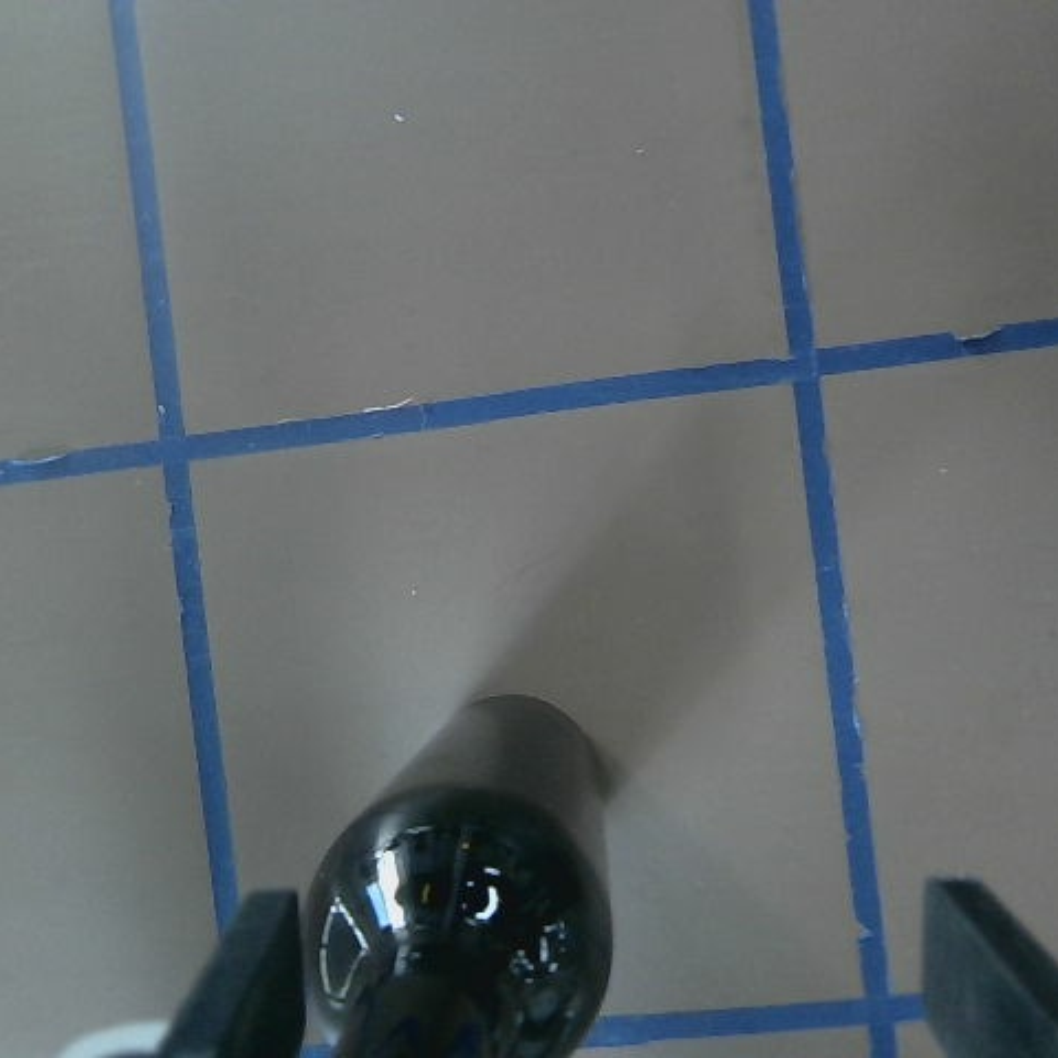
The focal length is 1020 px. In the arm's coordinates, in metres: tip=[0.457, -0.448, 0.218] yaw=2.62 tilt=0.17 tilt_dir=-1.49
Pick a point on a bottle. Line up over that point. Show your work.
Bottle: pixel (459, 926)
Where the gripper would land: (622, 712)
Offset right in the picture: about -0.032 m
Offset up in the picture: about -0.021 m
Picture right, in the arm's axes = (cos(yaw), sin(yaw)) = (cos(2.62), sin(2.62)) = (-0.867, 0.498)
Picture up, in the arm's axes = (-sin(yaw), cos(yaw)) = (-0.498, -0.867)
Move = offset right * picture right + offset up * picture up = -0.032 * (-0.867, 0.498) + (-0.021) * (-0.498, -0.867) = (0.038, 0.002) m
New position = tip + move = (0.457, -0.448) + (0.038, 0.002) = (0.495, -0.446) m
Length of the move = sqrt(0.038^2 + 0.002^2) = 0.038 m
Lined up before the move (within 0.02 m)? 0.038 >= 0.02, so no
